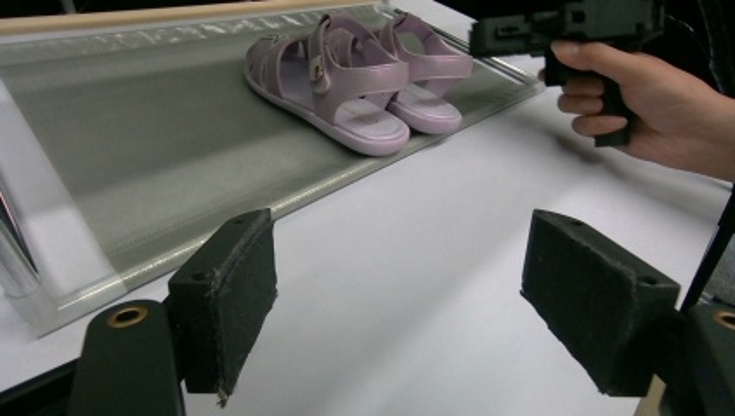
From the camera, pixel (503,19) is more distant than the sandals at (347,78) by 2 inches.
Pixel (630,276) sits 3 inches from the camera.
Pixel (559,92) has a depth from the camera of 17 inches.
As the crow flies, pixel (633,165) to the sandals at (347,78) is 11 inches.
